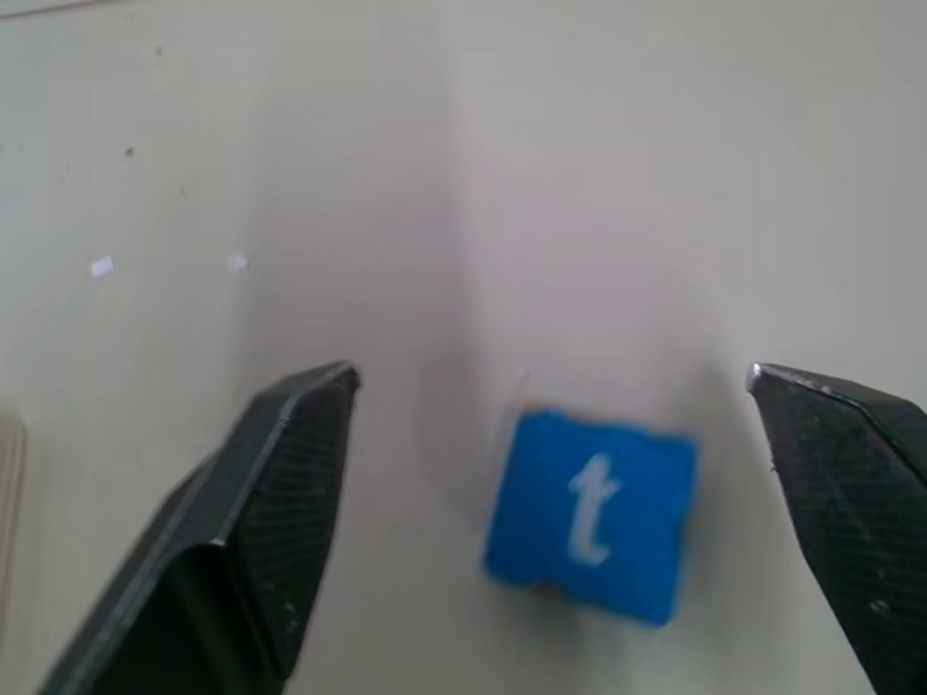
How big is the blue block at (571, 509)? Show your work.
Actual span: about 3.0 cm
Edge pixels: (500, 494), (682, 534)
Span in the image = sqrt((682 - 500)^2 + (534 - 494)^2) = 186 px
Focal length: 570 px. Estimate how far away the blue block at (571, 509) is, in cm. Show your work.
Distance from the camera = focal length * actual span / span in the image = 570 * 3.0 / 186 = 9.2 cm
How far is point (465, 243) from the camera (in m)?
0.131
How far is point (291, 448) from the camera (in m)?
0.071
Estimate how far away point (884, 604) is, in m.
0.065
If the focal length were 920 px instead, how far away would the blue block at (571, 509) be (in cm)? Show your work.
Distance from the camera = focal length * actual span / span in the image = 920 * 3.0 / 186 = 14.8 cm
